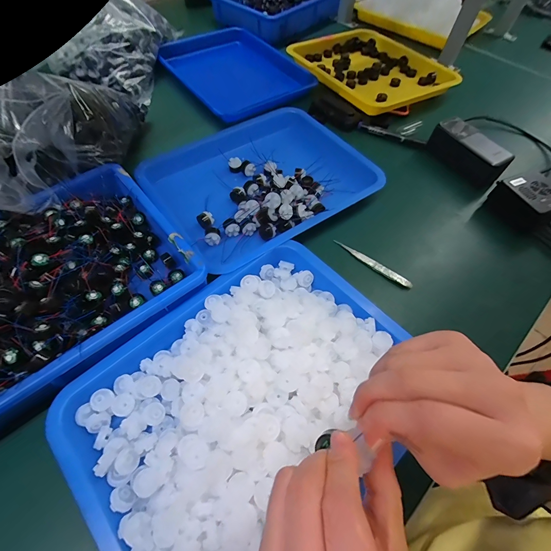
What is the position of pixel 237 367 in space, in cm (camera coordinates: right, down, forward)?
(-3.6, 8.7, 27.6)

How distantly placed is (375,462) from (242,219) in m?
0.330

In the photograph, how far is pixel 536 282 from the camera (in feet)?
1.345

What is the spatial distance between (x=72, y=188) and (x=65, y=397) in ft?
0.853

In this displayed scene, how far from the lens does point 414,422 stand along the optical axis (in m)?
0.138

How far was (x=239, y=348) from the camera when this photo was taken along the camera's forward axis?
0.286 meters

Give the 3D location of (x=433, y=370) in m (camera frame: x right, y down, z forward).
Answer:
(0.082, 0.049, 0.152)

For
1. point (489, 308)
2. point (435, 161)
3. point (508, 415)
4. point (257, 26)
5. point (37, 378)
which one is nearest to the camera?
point (508, 415)

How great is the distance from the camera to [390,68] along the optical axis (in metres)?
0.669

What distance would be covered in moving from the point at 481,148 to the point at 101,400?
2.072ft

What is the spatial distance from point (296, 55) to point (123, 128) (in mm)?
424

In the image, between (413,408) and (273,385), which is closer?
(413,408)

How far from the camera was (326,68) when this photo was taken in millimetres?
654

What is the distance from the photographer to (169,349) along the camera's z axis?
0.329 m

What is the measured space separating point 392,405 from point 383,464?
4.0 centimetres

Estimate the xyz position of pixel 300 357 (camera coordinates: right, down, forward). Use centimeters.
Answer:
(2.4, 7.9, 28.1)

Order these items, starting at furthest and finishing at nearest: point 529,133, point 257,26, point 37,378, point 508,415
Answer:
point 257,26 > point 529,133 > point 37,378 > point 508,415

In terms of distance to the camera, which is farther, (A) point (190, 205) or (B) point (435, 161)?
(B) point (435, 161)

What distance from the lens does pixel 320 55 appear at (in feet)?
2.291

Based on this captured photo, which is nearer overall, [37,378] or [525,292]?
[37,378]

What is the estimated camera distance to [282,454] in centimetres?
23.9

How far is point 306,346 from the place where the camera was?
0.288 m

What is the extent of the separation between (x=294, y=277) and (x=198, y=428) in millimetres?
195
